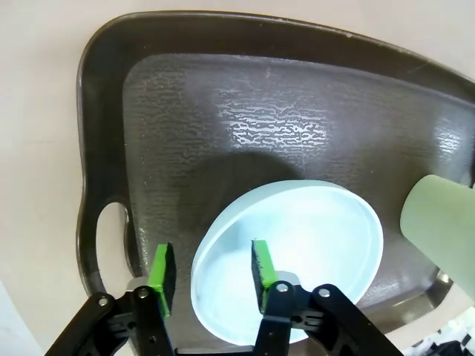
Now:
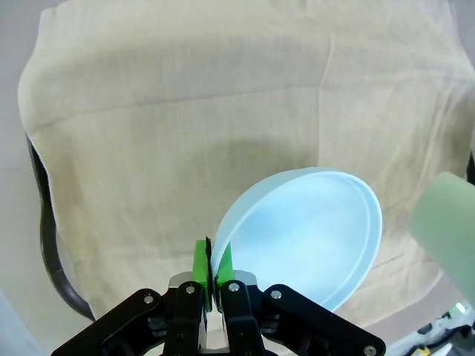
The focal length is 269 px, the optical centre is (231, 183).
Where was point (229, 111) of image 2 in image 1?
[315, 107]
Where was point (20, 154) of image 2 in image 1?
[54, 123]
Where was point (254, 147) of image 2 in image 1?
[332, 149]
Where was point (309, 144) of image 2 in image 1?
[378, 152]
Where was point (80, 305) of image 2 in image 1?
hidden
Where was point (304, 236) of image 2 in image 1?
[378, 242]
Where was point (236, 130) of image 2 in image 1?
[318, 128]
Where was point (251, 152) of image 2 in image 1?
[328, 153]
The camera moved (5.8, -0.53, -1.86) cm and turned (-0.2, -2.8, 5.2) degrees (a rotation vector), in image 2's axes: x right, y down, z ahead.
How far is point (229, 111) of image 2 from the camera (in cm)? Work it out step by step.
Match in image 1: (315, 107)
Lens distortion: too large to triangulate
Estimated depth ≈ 17.7 cm
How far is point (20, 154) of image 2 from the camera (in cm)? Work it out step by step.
Match in image 1: (54, 123)
Lens distortion: too large to triangulate
Estimated depth ≈ 16.1 cm
